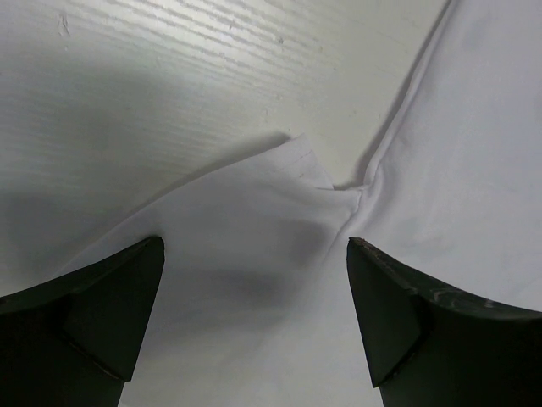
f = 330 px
Measure the gap from the fingertips to the white fabric seen at (252, 326).
A) 3 centimetres
B) 6 centimetres
=> B
